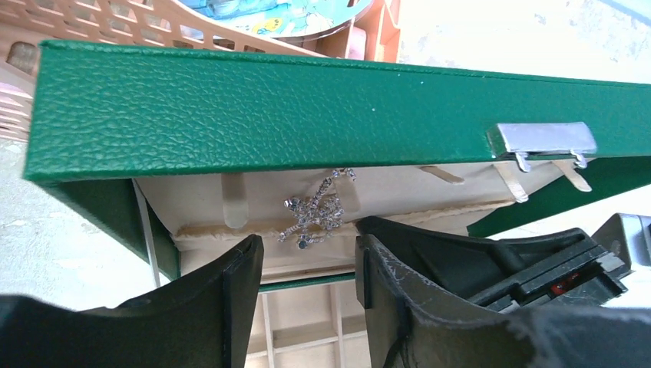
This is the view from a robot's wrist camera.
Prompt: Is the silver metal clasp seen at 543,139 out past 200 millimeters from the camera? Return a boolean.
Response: false

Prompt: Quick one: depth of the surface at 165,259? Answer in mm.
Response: 157 millimeters

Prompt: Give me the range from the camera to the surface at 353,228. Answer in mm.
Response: 203 millimeters

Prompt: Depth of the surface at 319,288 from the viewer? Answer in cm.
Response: 24.8 centimeters

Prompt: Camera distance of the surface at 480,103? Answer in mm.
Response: 85 millimeters

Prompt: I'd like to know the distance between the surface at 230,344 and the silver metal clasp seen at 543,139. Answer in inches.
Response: 4.0 inches

